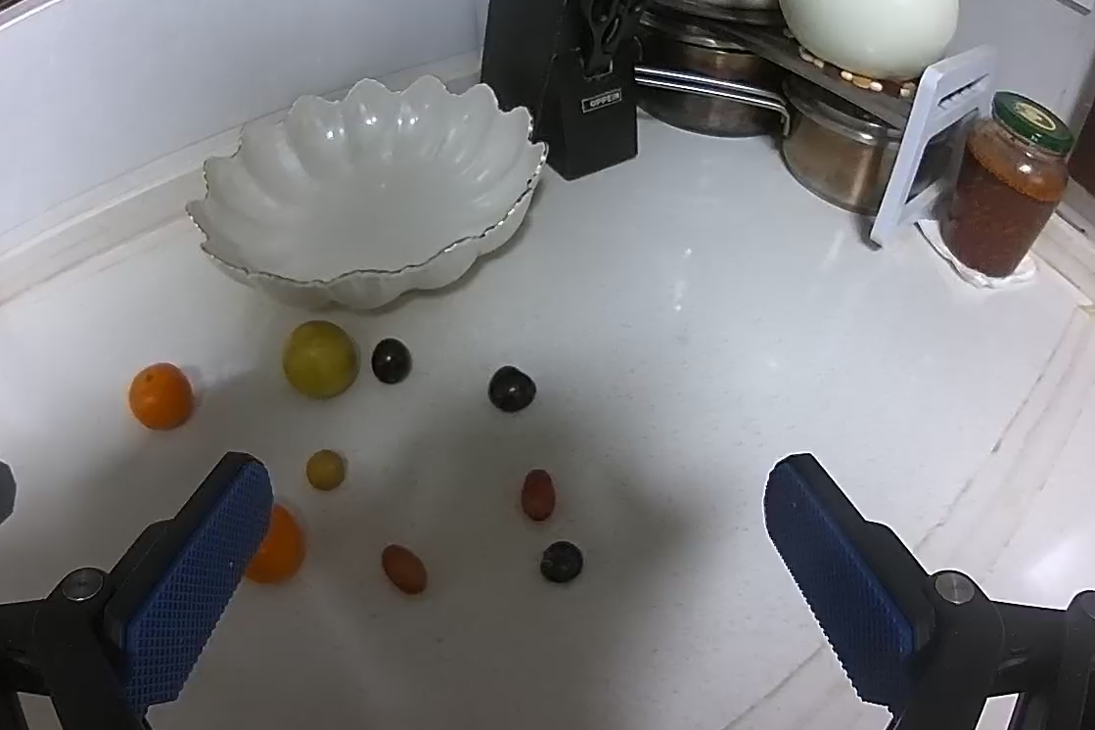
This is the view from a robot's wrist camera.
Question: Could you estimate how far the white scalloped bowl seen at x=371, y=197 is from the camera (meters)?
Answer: 0.519 meters

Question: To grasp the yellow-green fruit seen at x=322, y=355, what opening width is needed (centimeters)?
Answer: 4.9 centimeters

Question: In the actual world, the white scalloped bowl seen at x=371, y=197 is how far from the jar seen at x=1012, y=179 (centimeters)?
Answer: 54.5 centimeters

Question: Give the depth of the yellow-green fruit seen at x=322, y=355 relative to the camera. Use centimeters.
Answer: 35.3 centimeters

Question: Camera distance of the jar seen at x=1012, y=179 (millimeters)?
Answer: 355 millimeters

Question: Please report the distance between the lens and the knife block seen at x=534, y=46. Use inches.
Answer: 18.8 inches

